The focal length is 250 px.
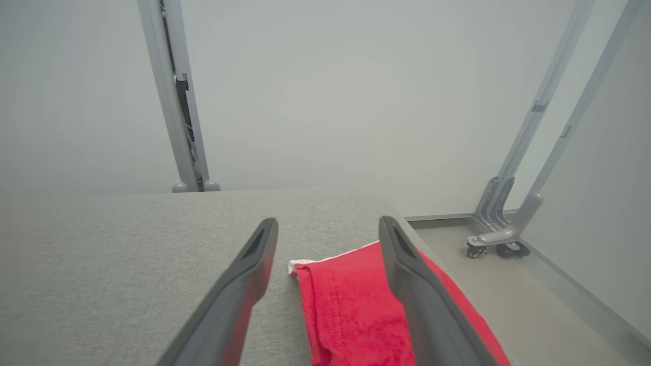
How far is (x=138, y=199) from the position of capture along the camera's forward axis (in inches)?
14.38

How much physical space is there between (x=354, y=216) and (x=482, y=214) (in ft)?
2.699

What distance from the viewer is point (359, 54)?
587mm

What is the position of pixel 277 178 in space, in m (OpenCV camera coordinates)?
(-0.137, -0.069, 0.719)

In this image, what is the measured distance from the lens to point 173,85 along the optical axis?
0.548 meters

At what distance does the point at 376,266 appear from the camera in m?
0.215

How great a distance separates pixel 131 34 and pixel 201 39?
12.9cm

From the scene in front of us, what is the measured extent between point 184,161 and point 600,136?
3.447 ft

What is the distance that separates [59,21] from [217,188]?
0.446 meters

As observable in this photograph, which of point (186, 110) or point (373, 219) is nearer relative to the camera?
point (373, 219)

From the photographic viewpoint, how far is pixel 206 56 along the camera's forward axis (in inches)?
20.75

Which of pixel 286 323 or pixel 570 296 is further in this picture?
pixel 570 296

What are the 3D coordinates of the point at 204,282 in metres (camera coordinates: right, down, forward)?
(-0.113, 0.075, 0.234)

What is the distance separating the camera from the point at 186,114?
586mm

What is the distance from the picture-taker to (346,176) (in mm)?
763

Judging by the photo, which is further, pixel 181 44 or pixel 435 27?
pixel 435 27

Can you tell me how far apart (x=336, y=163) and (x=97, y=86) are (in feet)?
1.872

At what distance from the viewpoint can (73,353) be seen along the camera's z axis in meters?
0.168

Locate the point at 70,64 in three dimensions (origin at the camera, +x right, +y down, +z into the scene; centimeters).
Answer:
(-50.7, -27.6, 47.3)

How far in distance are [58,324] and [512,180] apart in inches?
45.49

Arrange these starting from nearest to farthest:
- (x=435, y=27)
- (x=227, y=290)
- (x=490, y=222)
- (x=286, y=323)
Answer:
(x=227, y=290)
(x=286, y=323)
(x=435, y=27)
(x=490, y=222)

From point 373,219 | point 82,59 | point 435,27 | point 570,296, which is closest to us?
point 373,219

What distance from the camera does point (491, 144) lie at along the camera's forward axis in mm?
809
